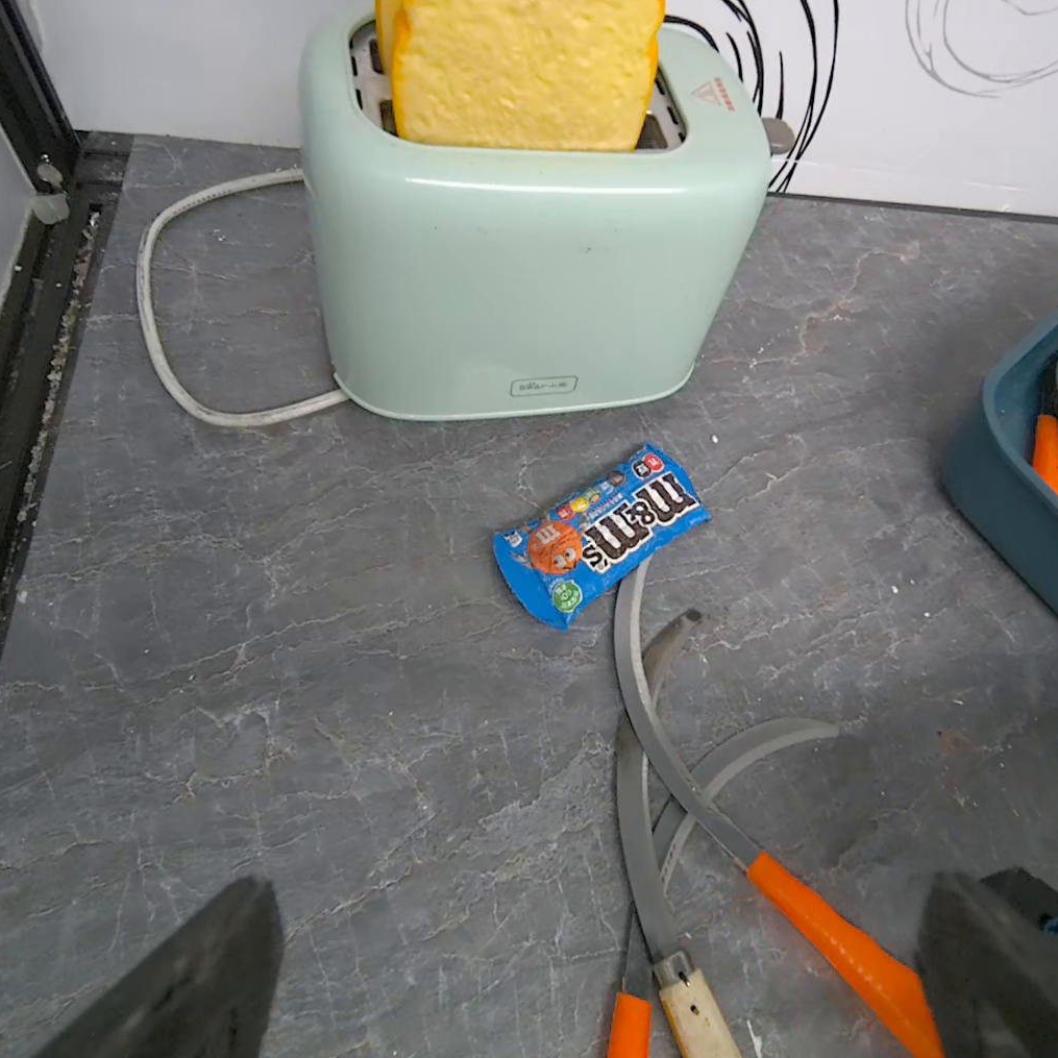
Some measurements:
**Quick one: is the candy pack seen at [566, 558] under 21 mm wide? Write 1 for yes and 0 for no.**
0

